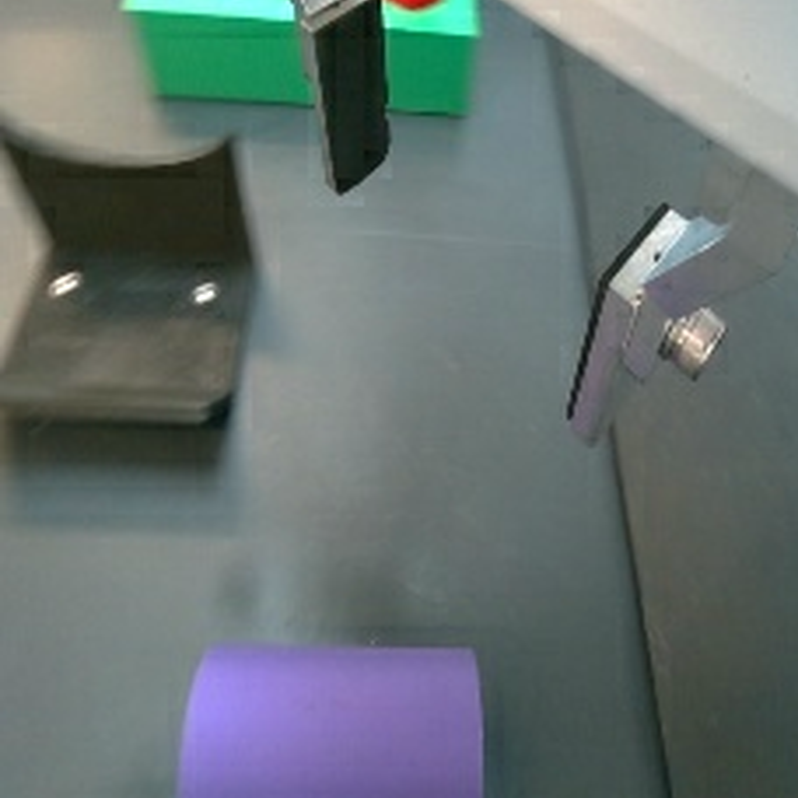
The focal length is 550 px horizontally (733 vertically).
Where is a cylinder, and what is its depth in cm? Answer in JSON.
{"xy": [334, 733], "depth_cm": 18.2}
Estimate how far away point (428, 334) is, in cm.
32.0
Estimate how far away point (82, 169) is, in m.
0.28
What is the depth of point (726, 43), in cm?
6.7
